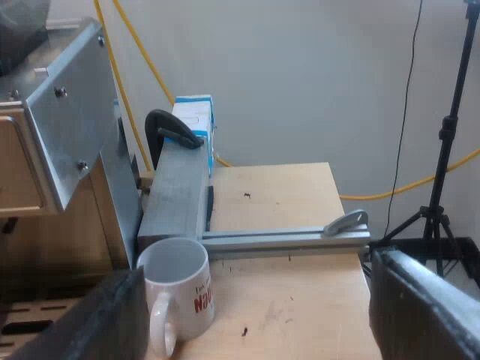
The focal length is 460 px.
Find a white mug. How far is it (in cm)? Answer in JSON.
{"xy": [181, 303], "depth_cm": 50.6}
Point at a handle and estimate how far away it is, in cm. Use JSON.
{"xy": [162, 334], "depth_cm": 47.8}
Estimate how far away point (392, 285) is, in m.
0.101
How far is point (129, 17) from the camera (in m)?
1.209
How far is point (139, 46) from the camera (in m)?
1.224
